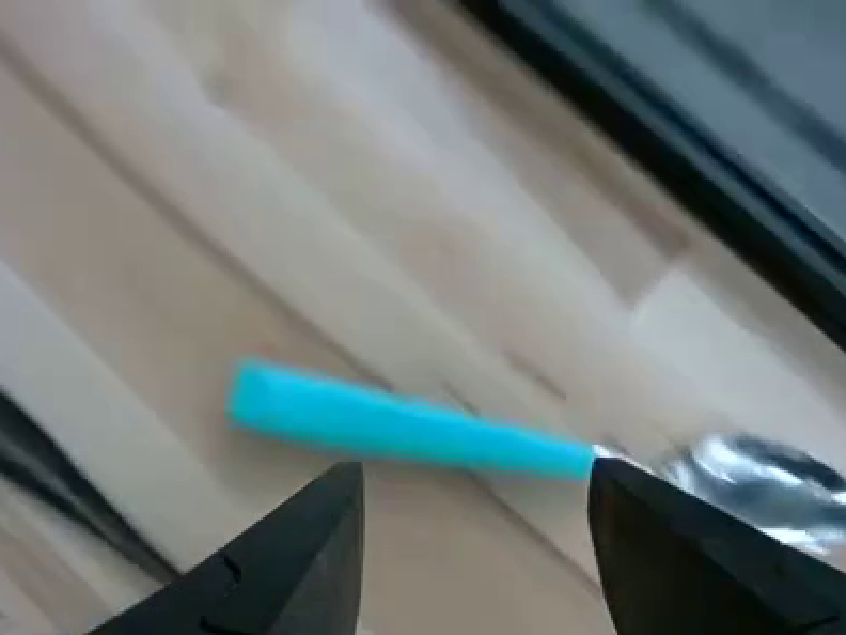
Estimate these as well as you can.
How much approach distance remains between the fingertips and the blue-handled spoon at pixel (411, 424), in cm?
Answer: Estimated 8.9 cm.
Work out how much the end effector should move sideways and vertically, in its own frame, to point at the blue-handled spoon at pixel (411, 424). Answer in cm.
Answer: It's 1.5 cm to the left and 2.7 cm down in the gripper's frame.
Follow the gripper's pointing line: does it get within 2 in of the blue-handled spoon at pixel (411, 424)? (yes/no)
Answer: yes
